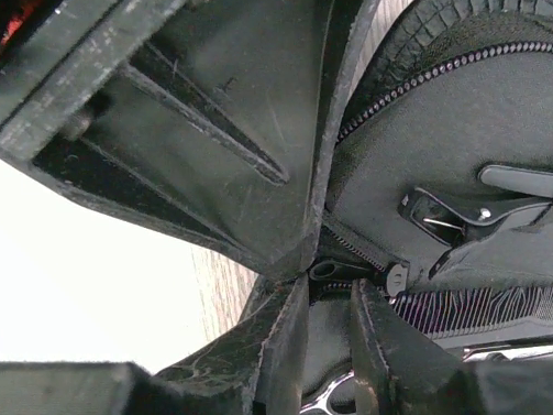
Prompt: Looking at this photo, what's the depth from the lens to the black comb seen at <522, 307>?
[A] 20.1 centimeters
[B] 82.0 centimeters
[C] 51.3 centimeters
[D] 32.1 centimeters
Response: [A]

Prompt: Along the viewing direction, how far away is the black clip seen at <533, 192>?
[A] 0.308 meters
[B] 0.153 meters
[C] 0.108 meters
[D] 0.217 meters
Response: [B]

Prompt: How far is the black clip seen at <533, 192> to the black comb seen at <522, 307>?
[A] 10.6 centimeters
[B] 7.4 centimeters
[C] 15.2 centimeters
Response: [B]

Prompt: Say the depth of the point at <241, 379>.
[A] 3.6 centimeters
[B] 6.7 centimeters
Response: [B]

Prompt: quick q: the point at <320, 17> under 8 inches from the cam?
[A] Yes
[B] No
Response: [A]

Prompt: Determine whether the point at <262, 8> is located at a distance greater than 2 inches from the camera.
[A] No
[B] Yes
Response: [B]

